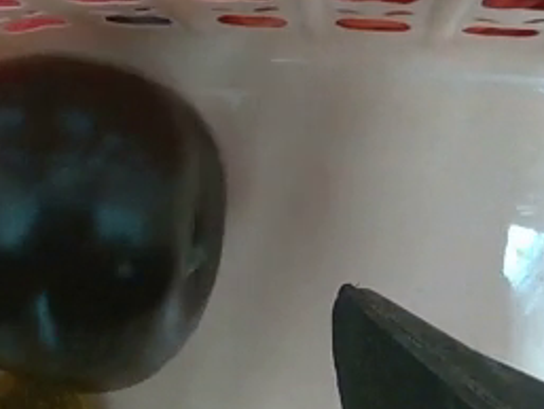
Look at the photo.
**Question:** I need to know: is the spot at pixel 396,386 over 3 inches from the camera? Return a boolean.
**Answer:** true

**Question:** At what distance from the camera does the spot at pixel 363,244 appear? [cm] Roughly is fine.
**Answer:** around 18 centimeters

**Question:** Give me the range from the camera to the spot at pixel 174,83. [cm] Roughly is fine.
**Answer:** around 18 centimeters

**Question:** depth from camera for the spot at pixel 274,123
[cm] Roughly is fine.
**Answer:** around 18 centimeters

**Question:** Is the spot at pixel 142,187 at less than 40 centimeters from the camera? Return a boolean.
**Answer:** true

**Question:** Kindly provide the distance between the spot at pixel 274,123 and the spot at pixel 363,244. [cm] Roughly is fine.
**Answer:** around 3 centimeters

